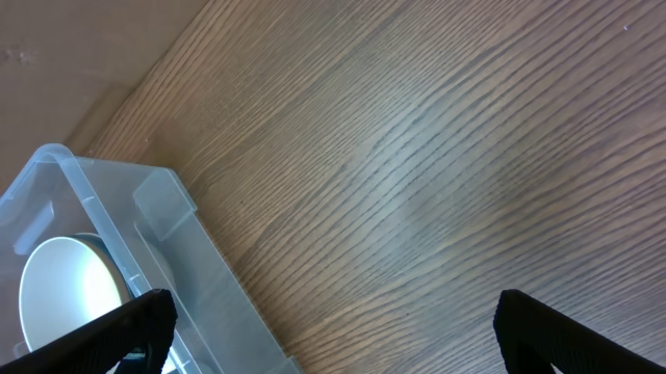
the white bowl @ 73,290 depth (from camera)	38.6 cm
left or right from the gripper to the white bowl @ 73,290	Left
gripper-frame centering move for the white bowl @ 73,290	29.8 cm left / 19.9 cm down
